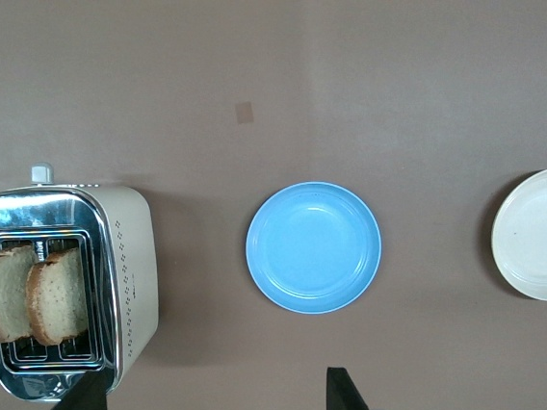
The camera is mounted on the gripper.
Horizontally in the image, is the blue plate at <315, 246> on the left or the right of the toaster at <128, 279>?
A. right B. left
A
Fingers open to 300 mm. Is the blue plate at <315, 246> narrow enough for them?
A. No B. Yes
B
